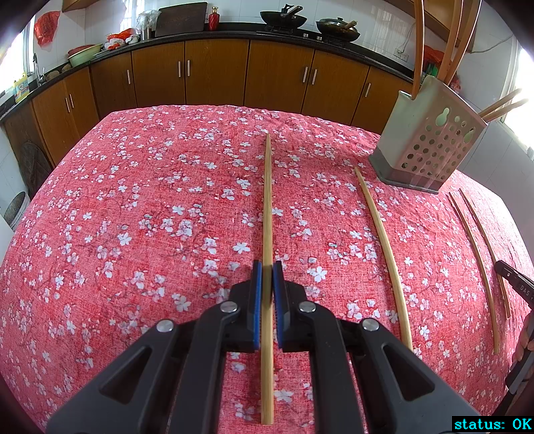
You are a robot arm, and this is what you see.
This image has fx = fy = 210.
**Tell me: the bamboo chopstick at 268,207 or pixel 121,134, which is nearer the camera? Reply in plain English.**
It looks like the bamboo chopstick at 268,207 is nearer.

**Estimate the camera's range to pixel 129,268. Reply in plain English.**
Close to 114 millimetres.

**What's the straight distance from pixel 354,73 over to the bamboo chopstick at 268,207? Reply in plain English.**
The distance is about 1327 millimetres.

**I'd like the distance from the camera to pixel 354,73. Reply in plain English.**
The depth is 967 millimetres.

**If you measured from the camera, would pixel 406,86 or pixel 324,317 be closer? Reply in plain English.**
The nearer one is pixel 324,317.

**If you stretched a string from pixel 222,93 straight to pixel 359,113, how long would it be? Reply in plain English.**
Roughly 930 millimetres.

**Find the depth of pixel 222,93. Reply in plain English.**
1080 millimetres or so.

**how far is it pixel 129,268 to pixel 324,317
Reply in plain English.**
About 123 millimetres.

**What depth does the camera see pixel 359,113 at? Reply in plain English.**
It's 1197 millimetres away.

